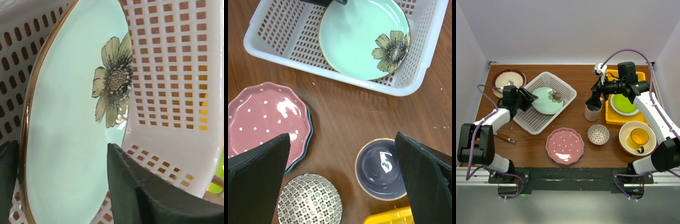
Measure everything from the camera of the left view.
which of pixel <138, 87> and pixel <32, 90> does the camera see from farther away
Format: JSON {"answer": "pixel <138, 87>"}
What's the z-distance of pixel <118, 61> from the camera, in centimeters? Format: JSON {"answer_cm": 24.7}
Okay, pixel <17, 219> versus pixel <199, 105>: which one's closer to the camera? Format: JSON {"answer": "pixel <17, 219>"}
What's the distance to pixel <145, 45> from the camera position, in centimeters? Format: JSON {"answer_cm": 27.8}
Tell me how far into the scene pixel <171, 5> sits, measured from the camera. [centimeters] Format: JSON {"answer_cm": 24.6}
